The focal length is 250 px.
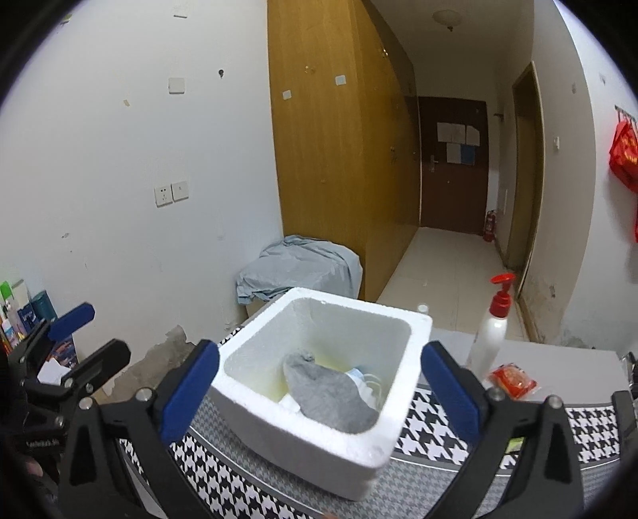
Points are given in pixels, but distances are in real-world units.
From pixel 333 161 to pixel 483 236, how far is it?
9.487ft

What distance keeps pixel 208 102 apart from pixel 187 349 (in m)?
1.283

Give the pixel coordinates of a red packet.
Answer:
(514, 381)

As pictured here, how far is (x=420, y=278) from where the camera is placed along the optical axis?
2.173 meters

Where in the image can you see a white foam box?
(314, 423)

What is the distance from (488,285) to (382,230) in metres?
1.236

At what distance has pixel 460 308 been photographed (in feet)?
5.537

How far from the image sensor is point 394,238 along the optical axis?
2099 millimetres

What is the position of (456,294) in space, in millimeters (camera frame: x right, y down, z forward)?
(1177, 199, 1857)

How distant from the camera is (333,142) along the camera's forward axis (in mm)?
1234

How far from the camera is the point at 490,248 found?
8.848ft

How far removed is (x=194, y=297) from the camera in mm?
1130

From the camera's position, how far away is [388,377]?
11.12 inches

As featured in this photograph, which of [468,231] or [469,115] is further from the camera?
[468,231]

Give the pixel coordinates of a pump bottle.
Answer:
[488,339]

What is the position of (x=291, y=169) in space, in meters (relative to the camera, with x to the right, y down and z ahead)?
(-0.176, -0.644, 1.444)

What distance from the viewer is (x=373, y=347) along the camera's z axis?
11.06 inches

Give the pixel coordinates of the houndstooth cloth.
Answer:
(434, 430)

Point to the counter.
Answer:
[558, 355]

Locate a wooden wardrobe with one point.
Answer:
(339,159)

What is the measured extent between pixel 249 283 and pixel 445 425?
117.6cm

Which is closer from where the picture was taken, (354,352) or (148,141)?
(354,352)

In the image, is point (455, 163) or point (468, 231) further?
point (468, 231)
